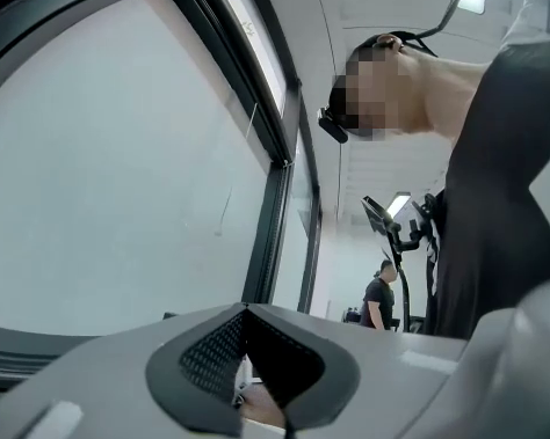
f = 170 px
Hey, which is nearer the camera, the point at (140, 181) or the point at (182, 236)? Reply in plain English.
Answer: The point at (140, 181) is nearer.
Hey, which is nearer the camera, the point at (223, 196) or the point at (263, 314)? Reply in plain English.
Answer: The point at (263, 314) is nearer.
Hey, which is nearer the camera, the point at (234, 231) or the point at (143, 249)? Reply in plain English.
Answer: The point at (143, 249) is nearer.
What's the depth to the point at (355, 251)? Reply in plain English.
Answer: Somewhere near 356.0 cm.
